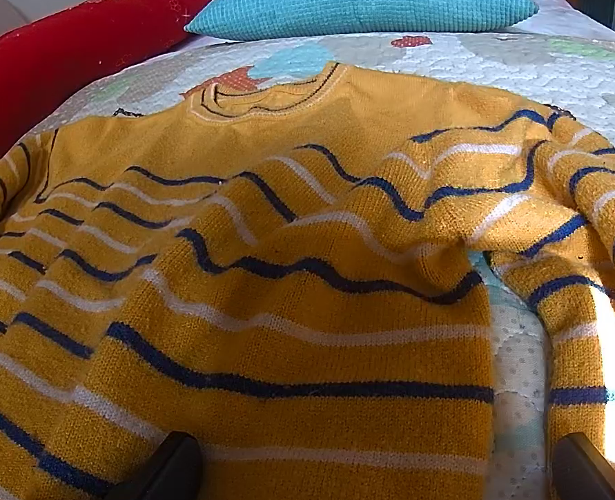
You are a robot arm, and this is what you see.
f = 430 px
Distance from camera: which is greater, point (533, 70) or point (464, 295)?
A: point (533, 70)
B: point (464, 295)
Answer: A
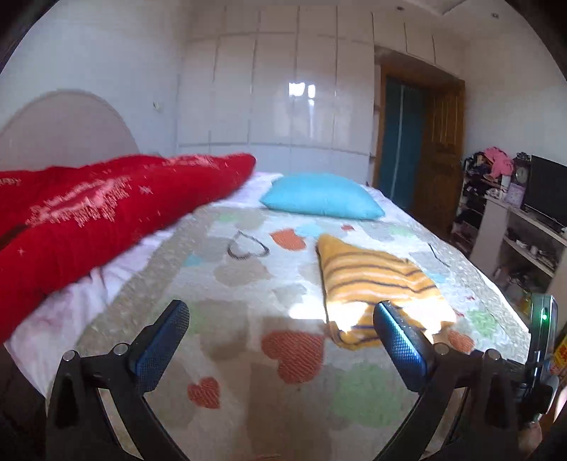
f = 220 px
Distance from camera: which is greater, point (456, 235) or point (414, 209)?
A: point (414, 209)
B: point (456, 235)
Answer: A
